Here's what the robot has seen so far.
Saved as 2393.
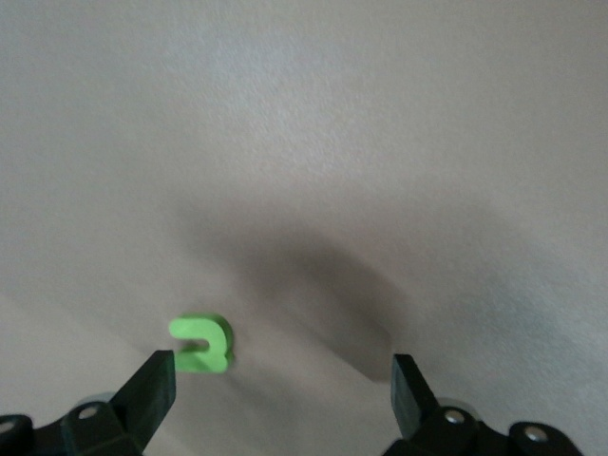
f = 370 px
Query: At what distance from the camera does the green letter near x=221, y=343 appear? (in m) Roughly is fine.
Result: about 0.16 meters
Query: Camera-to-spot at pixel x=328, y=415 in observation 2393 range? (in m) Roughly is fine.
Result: about 0.16 meters
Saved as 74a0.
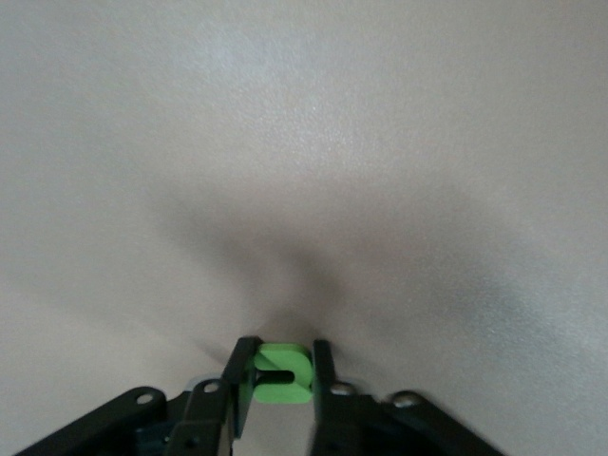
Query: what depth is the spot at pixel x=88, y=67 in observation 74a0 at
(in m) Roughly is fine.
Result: about 0.15 meters
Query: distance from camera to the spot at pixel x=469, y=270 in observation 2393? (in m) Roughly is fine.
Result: about 0.15 meters
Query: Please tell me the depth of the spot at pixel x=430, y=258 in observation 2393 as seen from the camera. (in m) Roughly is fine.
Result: about 0.15 meters
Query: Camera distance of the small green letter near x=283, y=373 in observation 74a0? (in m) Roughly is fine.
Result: about 0.16 meters
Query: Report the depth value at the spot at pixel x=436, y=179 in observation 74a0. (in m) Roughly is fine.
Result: about 0.14 meters
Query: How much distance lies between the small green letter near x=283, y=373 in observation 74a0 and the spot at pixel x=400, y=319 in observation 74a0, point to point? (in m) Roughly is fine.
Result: about 0.06 meters
